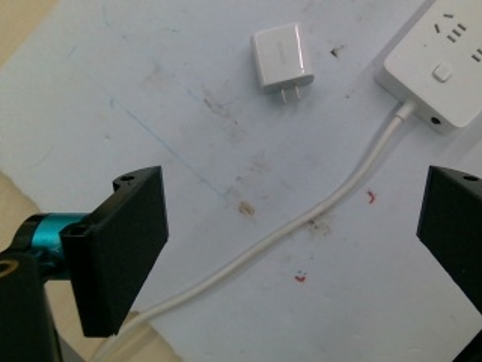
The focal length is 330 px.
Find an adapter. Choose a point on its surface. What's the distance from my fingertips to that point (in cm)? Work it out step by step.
Where the fingertips would meet: at (292, 186), depth: about 11.2 cm
Adapter: at (283, 58), depth: about 27.9 cm
Ahead = object depth - fingertip depth = 27.9 - 11.2 = 16.7 cm
Right of the fingertips: about 0.7 cm
Down from the fingertips: about -10.7 cm
Straight-line distance = sqrt(ahead^2 + right^2 + down^2) = sqrt(16.7^2 + 0.7^2 + (-10.7)^2) = 19.8 cm
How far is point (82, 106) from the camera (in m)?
0.32
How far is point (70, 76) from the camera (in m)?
0.32
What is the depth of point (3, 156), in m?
0.32
